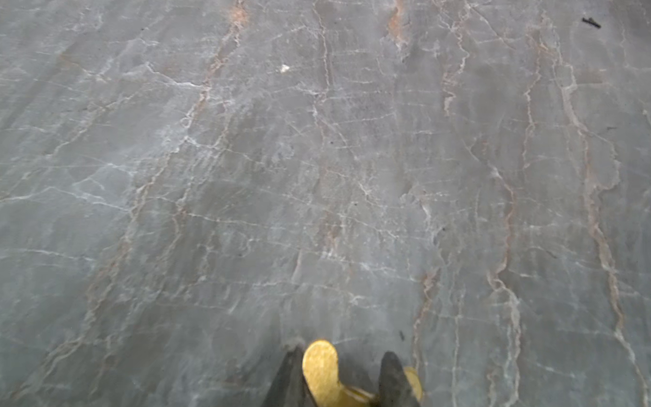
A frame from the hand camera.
Q: which is nearer, the point at (625, 326) or the point at (390, 43)
Return JSON.
A: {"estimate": "point at (625, 326)"}
Q: Say the depth of the brass wing nut at (337, 389). In inches, please. Return JSON.
A: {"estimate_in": 3.5}
Q: Measured from the camera, is the point at (574, 137) farther than the point at (416, 333)? Return JSON.
A: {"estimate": true}
Q: Camera-to-point at (77, 153) range? In inches, please. Return JSON.
A: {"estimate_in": 5.8}
Q: What depth does the camera see the point at (61, 19) at? In inches, please. Return JSON.
A: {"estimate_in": 7.5}
Q: Need depth of the point at (528, 243) from the camera. In inches, please. Return JSON.
A: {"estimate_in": 4.7}
